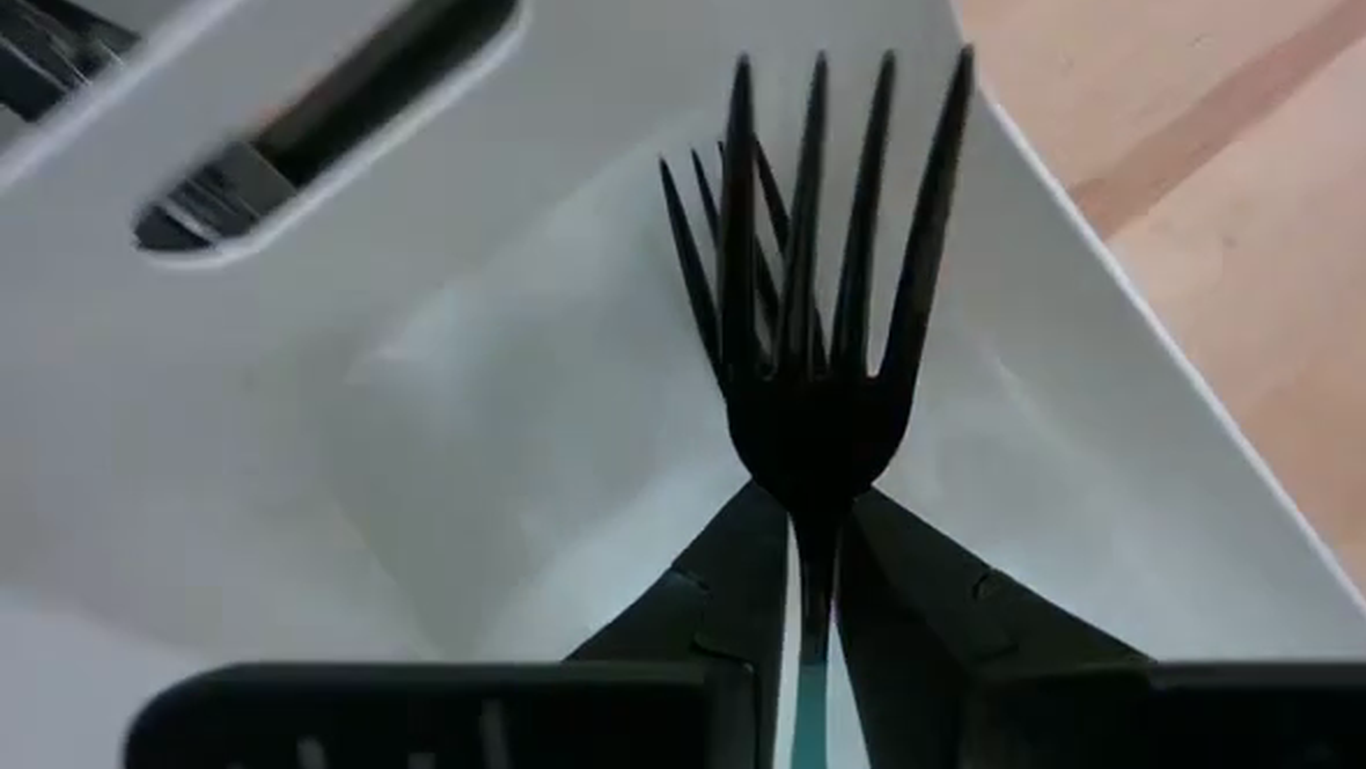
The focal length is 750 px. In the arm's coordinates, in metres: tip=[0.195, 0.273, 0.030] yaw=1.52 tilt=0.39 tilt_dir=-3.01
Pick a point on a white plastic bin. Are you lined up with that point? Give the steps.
White plastic bin: at (350, 489)
Spot straight below the gripper: (813, 484)
Error right in the image ≈ -0.092 m
Error up in the image ≈ -0.001 m
Image right, in the arm's axes = (cos(yaw), sin(yaw)) = (cos(1.52), sin(1.52)) = (0.051, 0.999)
Image up, in the arm's axes = (-sin(yaw), cos(yaw)) = (-0.999, 0.051)
Move = error right × image right + error up × image up = -0.092 × (0.051, 0.999) + (-0.001) × (-0.999, 0.051) = (-0.004, -0.092) m
Target = tip + move = (0.195, 0.273) + (-0.004, -0.092) = (0.191, 0.181) m
Length of the move = √((-0.004)² + (-0.092)²) = 0.092 m
Lined up (within 0.02 m)? 0.092 ≥ 0.02, so no
